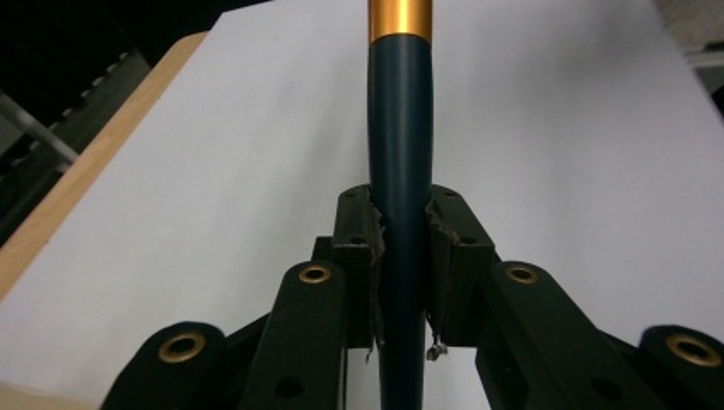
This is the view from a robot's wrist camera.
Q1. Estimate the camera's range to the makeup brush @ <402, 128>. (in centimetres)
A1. That's 9.0 centimetres.

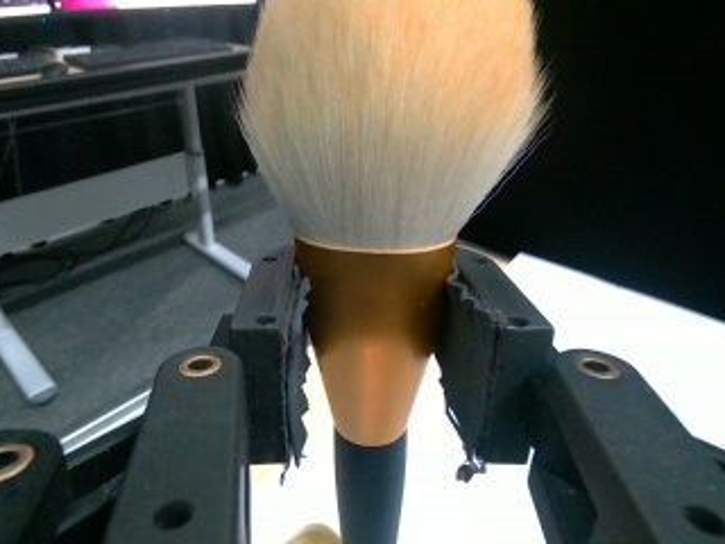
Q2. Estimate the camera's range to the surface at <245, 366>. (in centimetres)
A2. That's 7.6 centimetres.

